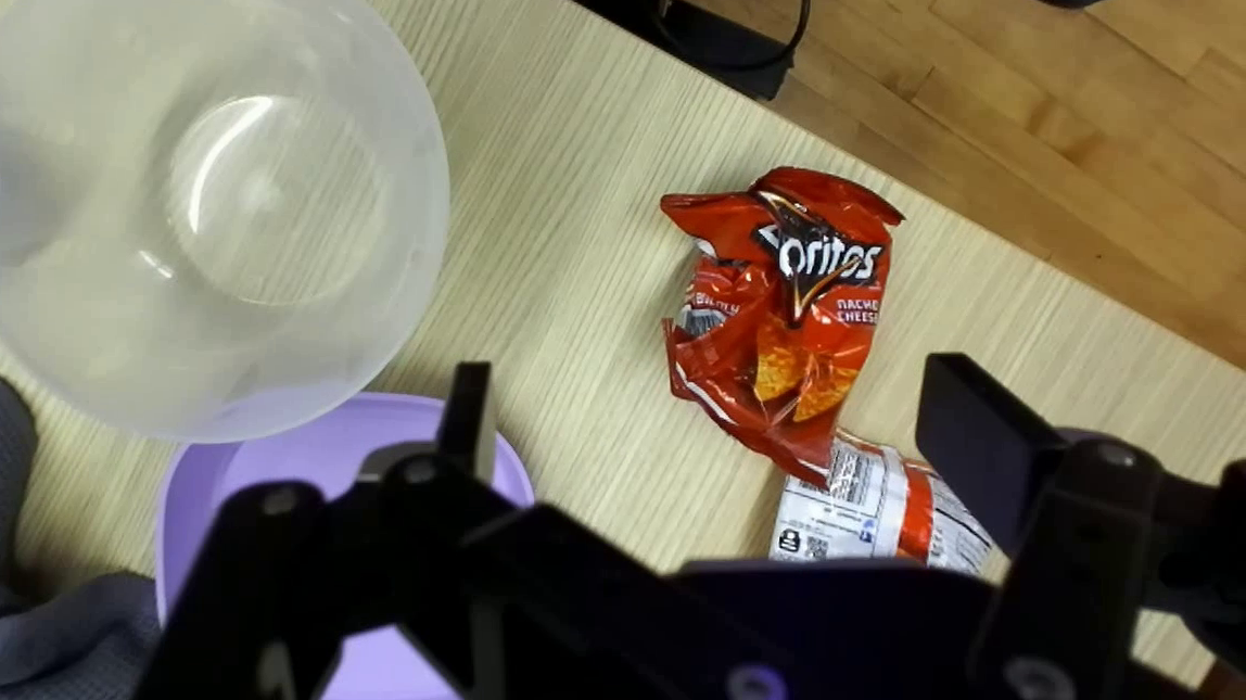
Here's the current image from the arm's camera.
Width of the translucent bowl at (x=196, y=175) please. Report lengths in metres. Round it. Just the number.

0.20

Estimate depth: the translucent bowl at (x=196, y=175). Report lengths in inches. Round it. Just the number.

16

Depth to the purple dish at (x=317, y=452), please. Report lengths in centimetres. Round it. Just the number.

42

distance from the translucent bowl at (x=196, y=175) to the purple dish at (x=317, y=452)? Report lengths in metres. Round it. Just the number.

0.15

